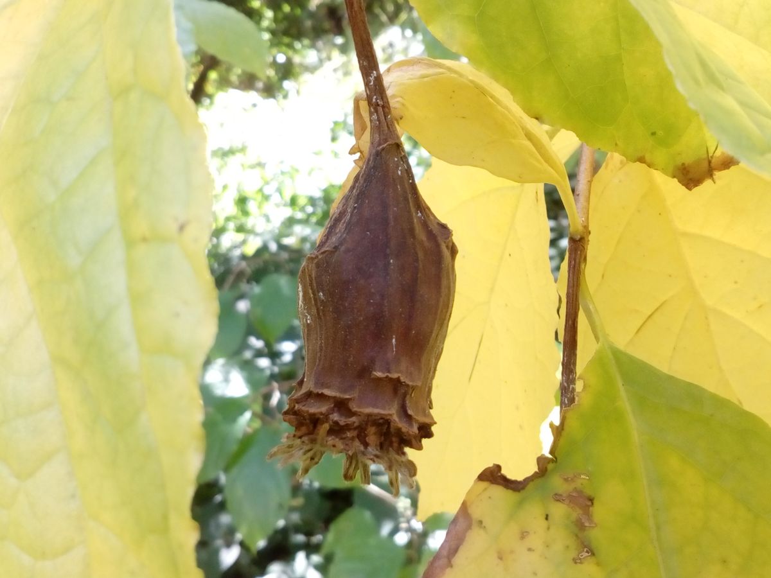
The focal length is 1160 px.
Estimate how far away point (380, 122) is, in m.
0.138
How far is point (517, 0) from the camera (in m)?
0.135
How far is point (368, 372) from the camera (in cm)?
13.2
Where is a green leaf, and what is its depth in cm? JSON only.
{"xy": [257, 487], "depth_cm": 40.8}
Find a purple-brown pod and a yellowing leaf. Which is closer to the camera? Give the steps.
Purple-brown pod: at (372, 323), depth: about 13.2 cm
Yellowing leaf: at (490, 334), depth: about 18.9 cm
Compare the depths: 13.2 < 18.9
Answer: purple-brown pod
